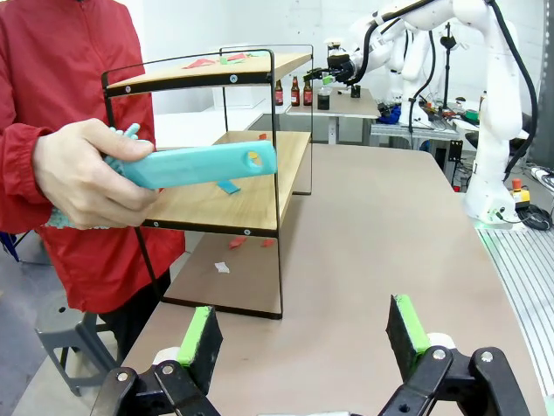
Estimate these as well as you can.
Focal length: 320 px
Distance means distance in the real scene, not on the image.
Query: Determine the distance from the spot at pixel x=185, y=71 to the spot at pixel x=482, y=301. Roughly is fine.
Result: 0.56 metres
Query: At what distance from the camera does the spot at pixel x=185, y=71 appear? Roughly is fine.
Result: 0.33 metres
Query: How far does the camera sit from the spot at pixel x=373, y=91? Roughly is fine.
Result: 3.26 metres
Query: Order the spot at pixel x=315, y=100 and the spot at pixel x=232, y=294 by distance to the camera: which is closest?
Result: the spot at pixel x=232, y=294
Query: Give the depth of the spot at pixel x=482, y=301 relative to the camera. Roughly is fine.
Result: 0.44 metres
